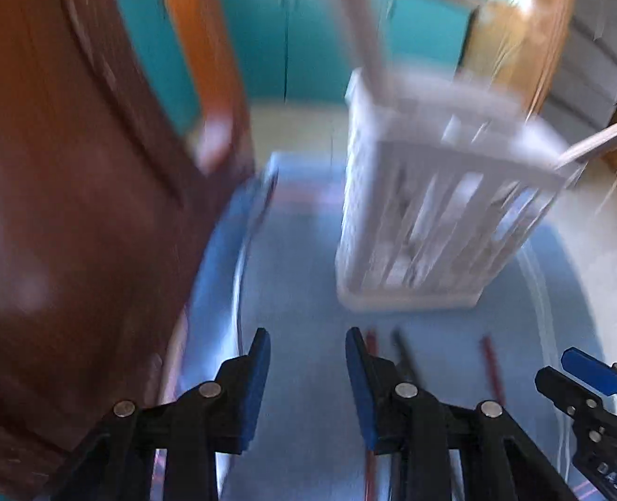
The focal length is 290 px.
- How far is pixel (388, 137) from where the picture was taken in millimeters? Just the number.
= 116
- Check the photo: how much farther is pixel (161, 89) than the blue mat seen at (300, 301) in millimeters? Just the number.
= 644
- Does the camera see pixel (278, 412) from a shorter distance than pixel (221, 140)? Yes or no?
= Yes
